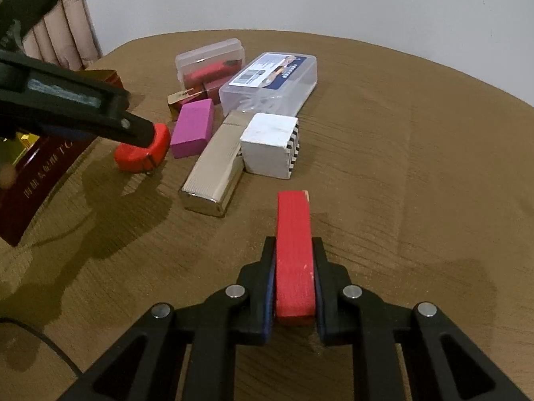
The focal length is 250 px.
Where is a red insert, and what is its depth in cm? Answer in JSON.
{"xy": [295, 265], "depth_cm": 9.3}
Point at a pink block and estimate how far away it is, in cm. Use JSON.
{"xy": [193, 128], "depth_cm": 17.6}
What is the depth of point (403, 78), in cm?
25.7
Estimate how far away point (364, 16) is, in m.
0.33
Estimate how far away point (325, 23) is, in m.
0.36
